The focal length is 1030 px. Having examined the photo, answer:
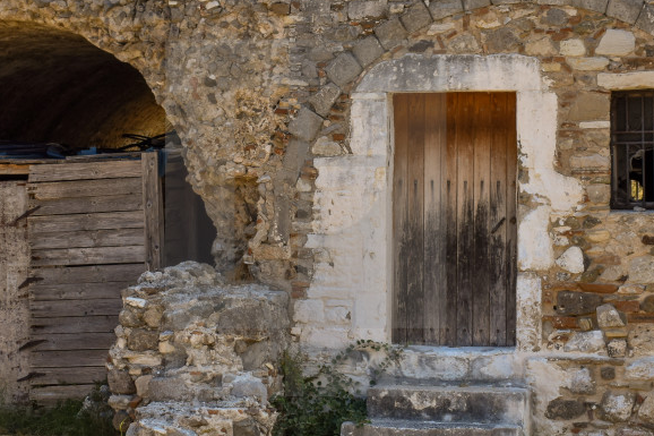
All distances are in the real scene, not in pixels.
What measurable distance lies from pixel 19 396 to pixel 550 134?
16.7 feet

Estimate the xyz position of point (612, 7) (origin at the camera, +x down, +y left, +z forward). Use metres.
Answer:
(-1.48, -2.00, 7.19)

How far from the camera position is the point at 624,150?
7513 millimetres

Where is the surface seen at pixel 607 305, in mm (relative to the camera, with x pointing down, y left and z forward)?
(607, -1963, 7302)

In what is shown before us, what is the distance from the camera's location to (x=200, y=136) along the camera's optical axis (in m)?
7.93

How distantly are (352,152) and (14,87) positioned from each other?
4959mm

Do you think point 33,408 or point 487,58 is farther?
point 33,408

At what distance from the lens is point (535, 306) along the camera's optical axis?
24.3ft

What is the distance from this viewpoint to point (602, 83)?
7.23 metres

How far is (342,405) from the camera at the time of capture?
7418mm

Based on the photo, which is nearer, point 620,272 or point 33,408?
point 620,272

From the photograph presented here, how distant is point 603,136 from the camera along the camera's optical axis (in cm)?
726

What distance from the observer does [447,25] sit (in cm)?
743

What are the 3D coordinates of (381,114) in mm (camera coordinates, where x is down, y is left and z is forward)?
(-754, -401, 7511)

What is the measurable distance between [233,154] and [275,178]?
15.1 inches

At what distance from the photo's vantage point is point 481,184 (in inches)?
307

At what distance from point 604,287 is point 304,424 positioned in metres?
2.31

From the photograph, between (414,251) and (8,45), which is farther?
(8,45)

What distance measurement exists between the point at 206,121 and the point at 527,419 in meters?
3.22

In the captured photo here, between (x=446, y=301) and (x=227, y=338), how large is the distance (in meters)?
1.78

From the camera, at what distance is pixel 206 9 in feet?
25.7
